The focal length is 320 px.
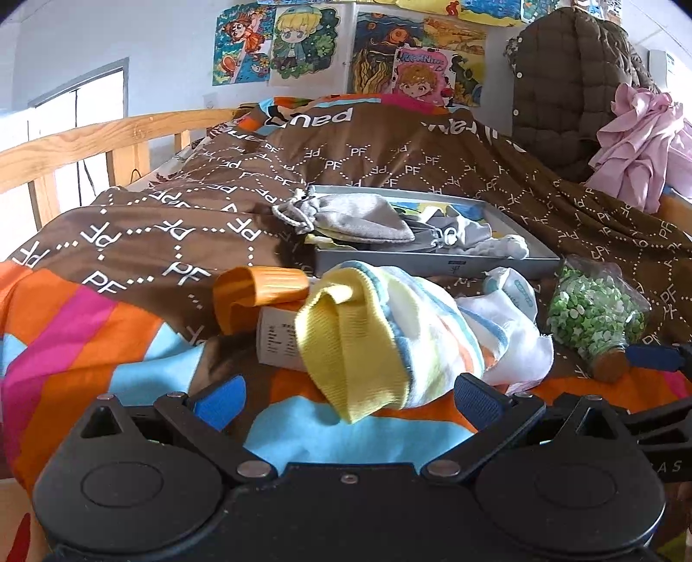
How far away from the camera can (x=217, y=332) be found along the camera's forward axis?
0.24 metres

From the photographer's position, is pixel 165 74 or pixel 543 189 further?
pixel 165 74

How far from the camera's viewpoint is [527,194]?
59.1 centimetres

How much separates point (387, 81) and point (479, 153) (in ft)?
1.98

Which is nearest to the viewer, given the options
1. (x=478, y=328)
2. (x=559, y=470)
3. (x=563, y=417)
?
(x=559, y=470)

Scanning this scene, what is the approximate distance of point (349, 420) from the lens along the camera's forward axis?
170 millimetres

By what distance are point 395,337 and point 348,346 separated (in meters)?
0.03

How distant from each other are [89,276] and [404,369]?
0.804 feet

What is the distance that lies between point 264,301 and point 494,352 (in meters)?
0.17

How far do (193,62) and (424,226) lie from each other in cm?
129.1

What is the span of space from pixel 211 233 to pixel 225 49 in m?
1.18

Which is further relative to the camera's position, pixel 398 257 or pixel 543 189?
pixel 543 189

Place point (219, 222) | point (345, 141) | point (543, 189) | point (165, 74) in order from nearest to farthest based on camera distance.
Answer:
1. point (219, 222)
2. point (543, 189)
3. point (345, 141)
4. point (165, 74)

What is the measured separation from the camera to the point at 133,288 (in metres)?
0.22

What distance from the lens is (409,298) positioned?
19.7 centimetres

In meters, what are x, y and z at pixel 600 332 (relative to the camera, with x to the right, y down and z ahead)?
(0.258, 0.035, 0.258)

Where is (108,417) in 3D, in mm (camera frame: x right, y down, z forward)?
(-72, 36, 71)

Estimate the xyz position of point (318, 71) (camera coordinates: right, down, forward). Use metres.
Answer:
(-0.118, -0.853, 1.000)

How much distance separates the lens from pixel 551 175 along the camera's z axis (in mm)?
590

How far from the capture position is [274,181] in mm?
501

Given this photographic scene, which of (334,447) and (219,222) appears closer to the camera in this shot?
(334,447)

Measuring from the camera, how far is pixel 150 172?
0.52 metres

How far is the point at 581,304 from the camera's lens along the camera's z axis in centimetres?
29.0
